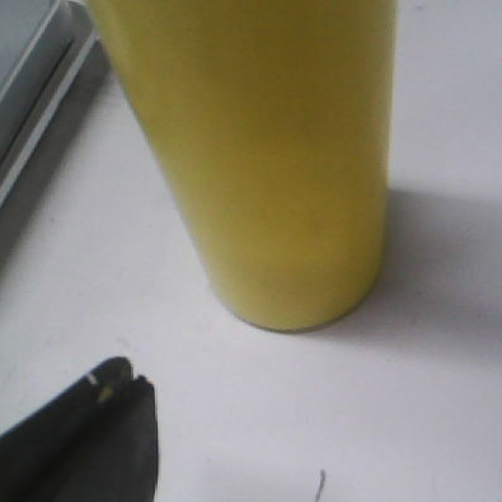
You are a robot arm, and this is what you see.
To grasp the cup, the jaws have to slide left.
